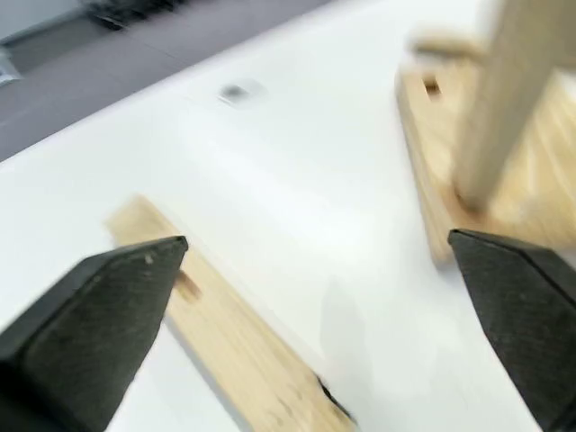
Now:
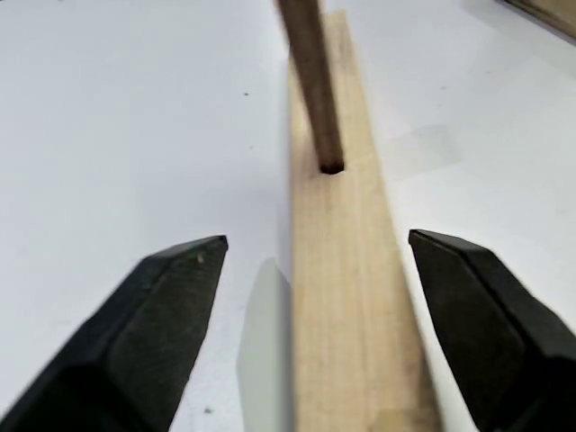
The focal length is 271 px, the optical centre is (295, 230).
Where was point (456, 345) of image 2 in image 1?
on the gripper
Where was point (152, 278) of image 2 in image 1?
on the gripper
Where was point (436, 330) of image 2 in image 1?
on the gripper
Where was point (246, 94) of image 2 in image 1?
hidden
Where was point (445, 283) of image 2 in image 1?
on the gripper
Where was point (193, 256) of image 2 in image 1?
on the gripper
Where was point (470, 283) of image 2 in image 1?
on the gripper
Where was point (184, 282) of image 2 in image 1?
on the gripper
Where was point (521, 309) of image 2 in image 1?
on the gripper
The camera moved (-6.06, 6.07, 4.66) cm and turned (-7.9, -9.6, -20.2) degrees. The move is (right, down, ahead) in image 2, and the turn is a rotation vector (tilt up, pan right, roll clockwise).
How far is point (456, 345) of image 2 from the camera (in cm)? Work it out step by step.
Same point in image 1: it moves with the camera, so can't triangulate
Estimated depth ≈ 7.0 cm
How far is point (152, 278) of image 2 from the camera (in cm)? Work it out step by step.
Same point in image 1: it moves with the camera, so can't triangulate
Estimated depth ≈ 6.2 cm
